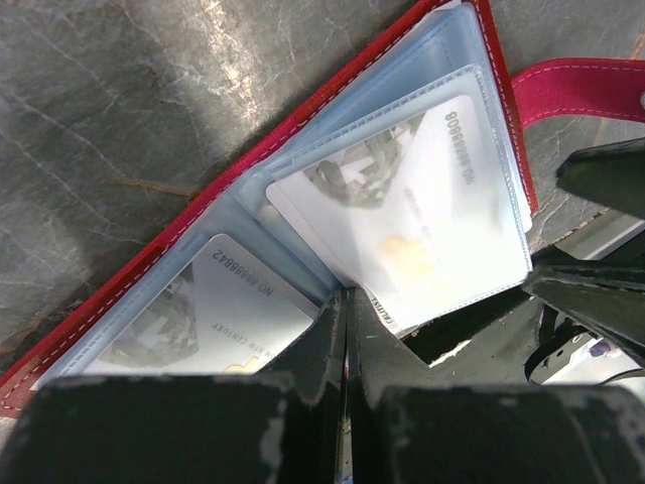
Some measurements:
The left-right offset of the red cover at (545, 101) with respect to the end effector is 6.5 cm to the right.
The white credit card at (397, 207) is positioned to the gripper's right.
The approach-axis offset between the TCP and the red cover at (545, 101) is 4.5 cm.
